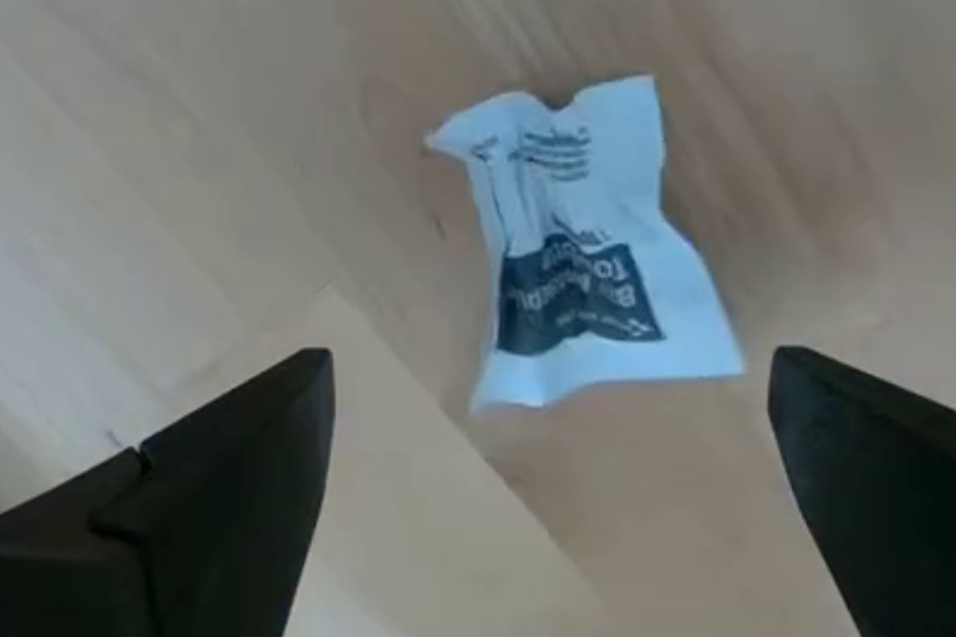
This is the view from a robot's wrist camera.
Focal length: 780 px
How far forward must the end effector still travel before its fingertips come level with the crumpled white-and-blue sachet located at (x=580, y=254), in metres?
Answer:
0.018 metres
